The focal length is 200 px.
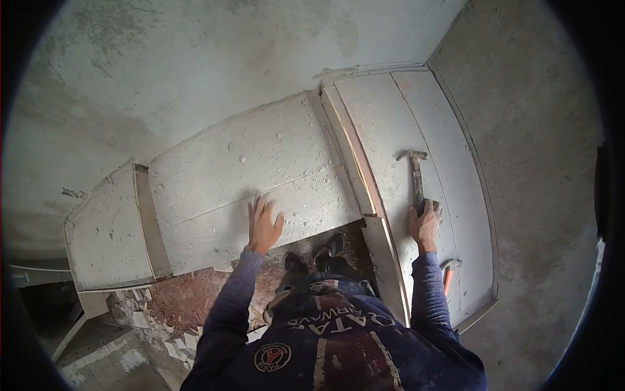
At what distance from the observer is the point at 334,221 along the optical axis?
0.660 m

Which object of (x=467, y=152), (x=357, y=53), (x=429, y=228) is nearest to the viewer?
(x=429, y=228)

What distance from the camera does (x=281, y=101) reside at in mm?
695

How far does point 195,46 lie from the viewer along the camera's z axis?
0.304 metres

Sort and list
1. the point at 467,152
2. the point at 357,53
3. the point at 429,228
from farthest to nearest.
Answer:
the point at 467,152 > the point at 357,53 > the point at 429,228

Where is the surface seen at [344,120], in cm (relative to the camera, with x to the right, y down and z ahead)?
(12.4, -22.6, 59.7)

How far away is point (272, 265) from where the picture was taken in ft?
4.547

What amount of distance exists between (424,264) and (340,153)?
0.451 meters

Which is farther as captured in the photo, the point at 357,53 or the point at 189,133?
the point at 189,133

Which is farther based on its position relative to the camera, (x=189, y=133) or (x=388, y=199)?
(x=189, y=133)

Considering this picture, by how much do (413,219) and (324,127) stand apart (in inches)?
17.24

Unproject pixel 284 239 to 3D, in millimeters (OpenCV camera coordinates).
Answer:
(-70, 160, 655)

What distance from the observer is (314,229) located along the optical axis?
2.163 feet

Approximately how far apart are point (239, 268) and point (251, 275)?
0.038 meters

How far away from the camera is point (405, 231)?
54.8 centimetres

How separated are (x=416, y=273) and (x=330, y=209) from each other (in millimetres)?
347

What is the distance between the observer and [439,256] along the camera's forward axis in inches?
21.09

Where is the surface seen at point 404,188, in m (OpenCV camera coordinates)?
(0.302, -0.011, 0.560)

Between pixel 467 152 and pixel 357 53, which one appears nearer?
pixel 357 53

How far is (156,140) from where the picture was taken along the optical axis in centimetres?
56.7

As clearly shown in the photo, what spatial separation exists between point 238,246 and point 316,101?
0.604 m

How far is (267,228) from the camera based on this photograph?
51.2cm

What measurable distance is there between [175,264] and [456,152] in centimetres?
116.7
